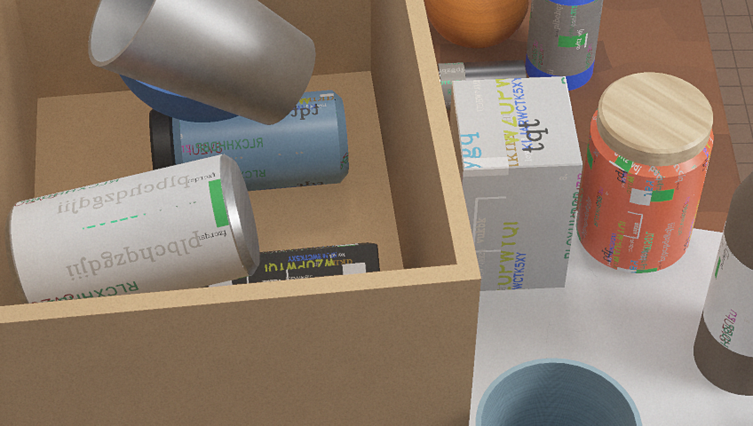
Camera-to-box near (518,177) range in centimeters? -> 93.2 cm
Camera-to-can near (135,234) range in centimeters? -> 80.2 cm
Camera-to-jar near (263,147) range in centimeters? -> 102.2 cm
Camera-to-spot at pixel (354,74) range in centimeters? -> 114.1 cm
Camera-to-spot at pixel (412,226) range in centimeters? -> 94.1 cm
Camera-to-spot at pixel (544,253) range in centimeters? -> 98.7 cm
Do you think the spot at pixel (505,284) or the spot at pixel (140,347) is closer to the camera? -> the spot at pixel (140,347)
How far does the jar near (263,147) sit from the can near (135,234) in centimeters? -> 23.1 cm
